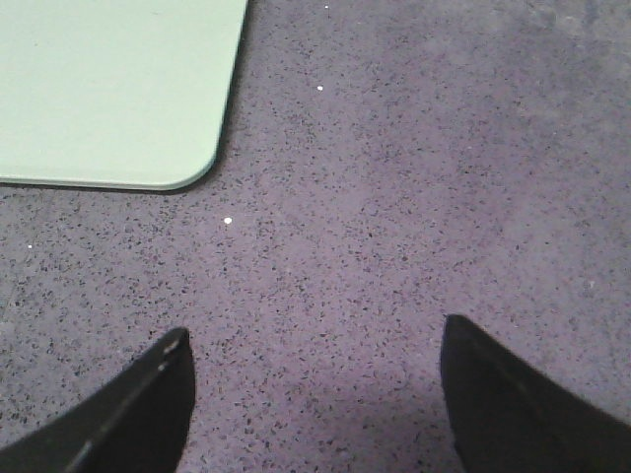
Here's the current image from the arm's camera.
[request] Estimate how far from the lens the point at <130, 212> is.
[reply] 32.2 centimeters
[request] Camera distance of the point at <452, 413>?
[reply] 10.9 centimeters
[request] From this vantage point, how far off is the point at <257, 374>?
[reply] 26.3 centimeters
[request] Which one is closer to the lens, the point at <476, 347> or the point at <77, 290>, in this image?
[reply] the point at <476, 347>
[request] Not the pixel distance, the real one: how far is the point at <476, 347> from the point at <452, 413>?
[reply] 2.2 centimeters
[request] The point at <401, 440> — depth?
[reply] 24.5 centimeters
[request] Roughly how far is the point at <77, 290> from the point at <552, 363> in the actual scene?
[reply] 27.4 centimeters
